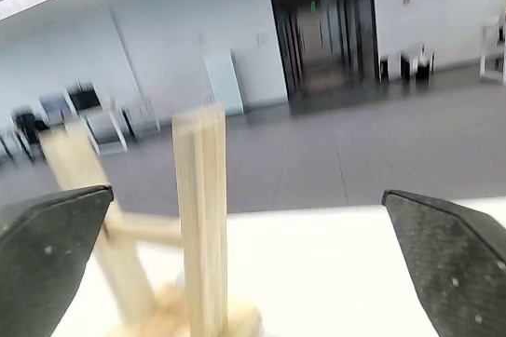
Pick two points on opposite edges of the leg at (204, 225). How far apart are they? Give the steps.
Actual span ≈ 3.8 cm
Edges: (181, 227), (227, 225)
Span in the image = √((227 − 181)² + (227 − 225)²) = 46 px
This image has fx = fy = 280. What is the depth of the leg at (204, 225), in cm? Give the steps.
Depth = focal length × actual span / span in the image = 280 × 3.8 / 46 = 23.1 cm
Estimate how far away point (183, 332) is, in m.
0.306
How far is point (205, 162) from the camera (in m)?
0.199
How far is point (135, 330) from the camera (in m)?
0.322
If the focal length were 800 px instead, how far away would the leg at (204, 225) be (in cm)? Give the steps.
Depth = focal length × actual span / span in the image = 800 × 3.8 / 46 = 66.1 cm
